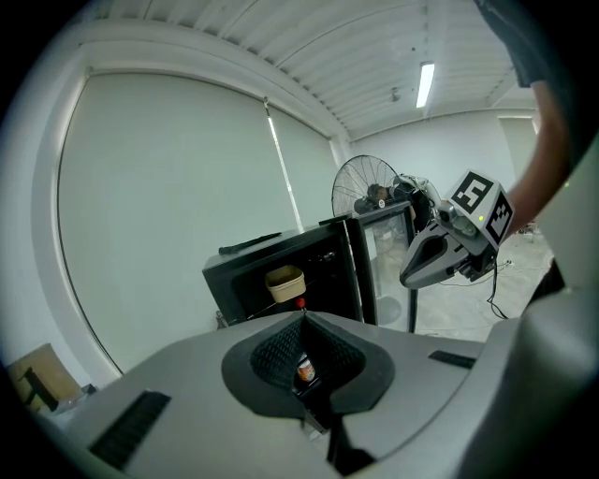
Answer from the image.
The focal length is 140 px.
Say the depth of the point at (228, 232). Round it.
0.95m
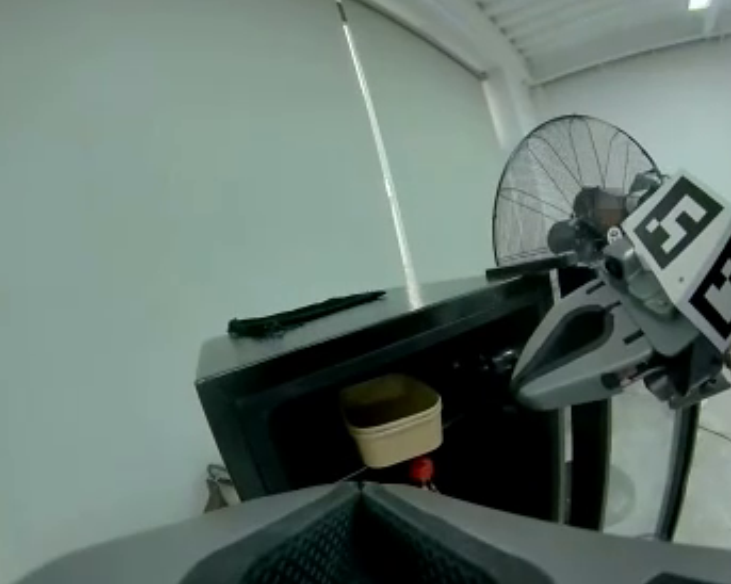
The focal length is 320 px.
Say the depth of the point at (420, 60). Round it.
1.92m
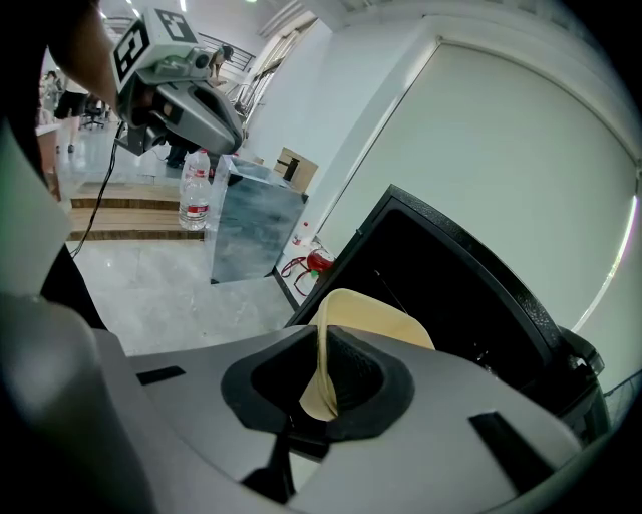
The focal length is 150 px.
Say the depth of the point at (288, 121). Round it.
1.26m
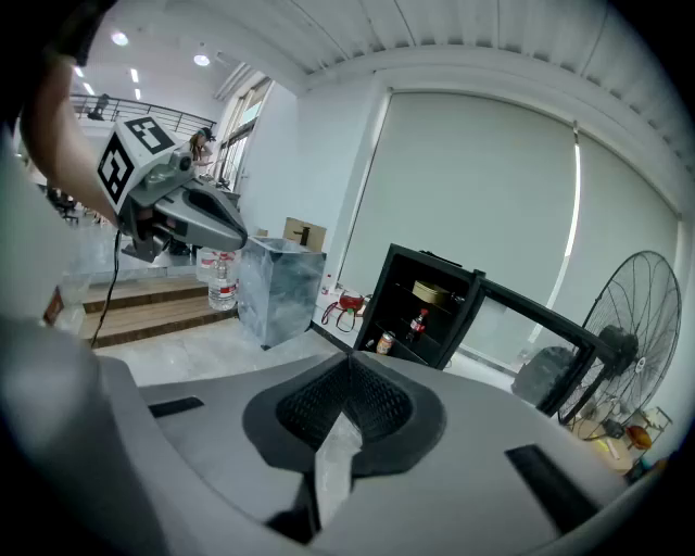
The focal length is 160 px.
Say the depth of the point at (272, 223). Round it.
1.93m
